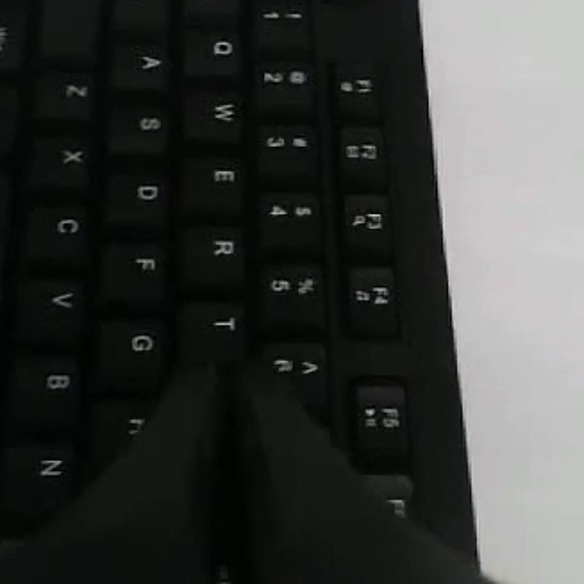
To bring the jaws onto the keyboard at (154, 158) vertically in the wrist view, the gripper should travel 13 mm up.
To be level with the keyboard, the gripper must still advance 109 mm.
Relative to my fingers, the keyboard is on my left.
